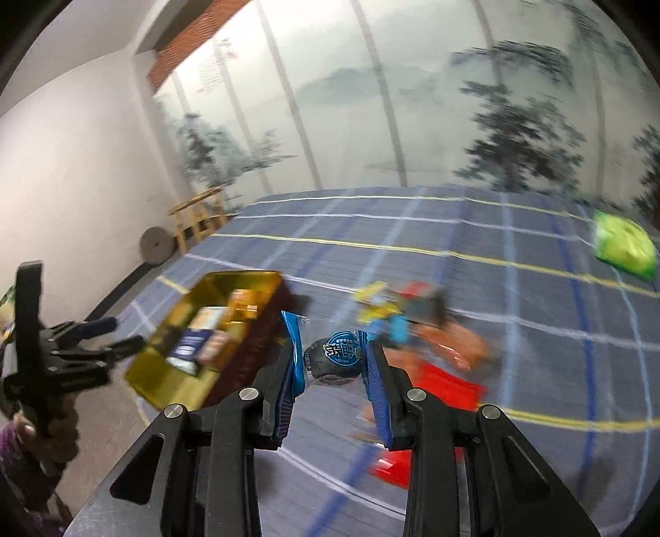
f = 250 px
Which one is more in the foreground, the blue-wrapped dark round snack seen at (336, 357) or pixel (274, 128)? blue-wrapped dark round snack seen at (336, 357)
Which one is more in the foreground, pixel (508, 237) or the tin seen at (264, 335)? tin seen at (264, 335)
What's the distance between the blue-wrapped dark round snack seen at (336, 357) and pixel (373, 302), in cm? 19.4
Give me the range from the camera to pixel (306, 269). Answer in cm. 42.5
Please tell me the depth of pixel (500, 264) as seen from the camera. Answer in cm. 30.7
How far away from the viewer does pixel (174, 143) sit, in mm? 1771
